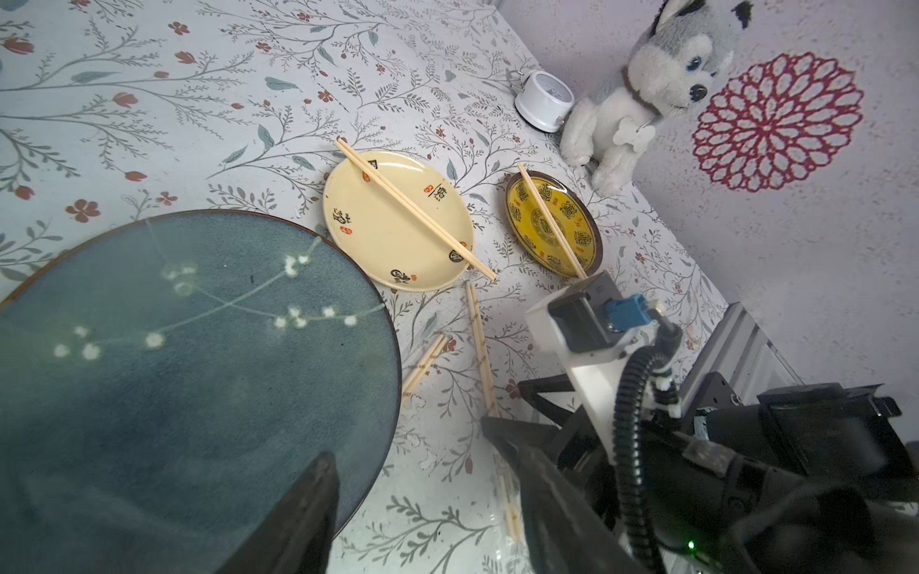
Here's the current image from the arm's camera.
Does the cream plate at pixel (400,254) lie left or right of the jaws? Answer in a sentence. From the hand's current position, the cream plate at pixel (400,254) is to the left.
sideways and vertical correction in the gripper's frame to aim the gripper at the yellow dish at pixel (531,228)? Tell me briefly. You'd move 12.0 cm right and 3.8 cm down.
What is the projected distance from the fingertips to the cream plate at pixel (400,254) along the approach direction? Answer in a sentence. The fingertips would come level with the cream plate at pixel (400,254) after a forward move of 21.2 cm.
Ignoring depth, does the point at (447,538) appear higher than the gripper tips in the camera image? No.
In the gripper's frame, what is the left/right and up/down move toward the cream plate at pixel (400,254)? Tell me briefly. You'd move 3.4 cm left and 2.2 cm down.
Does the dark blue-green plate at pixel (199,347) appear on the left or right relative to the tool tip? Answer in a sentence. The dark blue-green plate at pixel (199,347) lies to the gripper's left.
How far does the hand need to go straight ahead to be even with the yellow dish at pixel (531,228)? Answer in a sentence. For the fingertips to be even with the yellow dish at pixel (531,228), the arm must advance 33.4 cm.
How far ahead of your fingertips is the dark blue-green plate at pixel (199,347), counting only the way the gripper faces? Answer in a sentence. In the gripper's forward direction, the gap from the tips to the dark blue-green plate at pixel (199,347) measures 9.7 cm.
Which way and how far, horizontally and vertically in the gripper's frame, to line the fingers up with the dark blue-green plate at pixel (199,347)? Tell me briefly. Move the gripper 14.5 cm left and 3.4 cm down.
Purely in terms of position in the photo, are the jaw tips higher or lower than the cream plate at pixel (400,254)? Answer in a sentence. In the photo, the jaw tips appear lower than the cream plate at pixel (400,254).
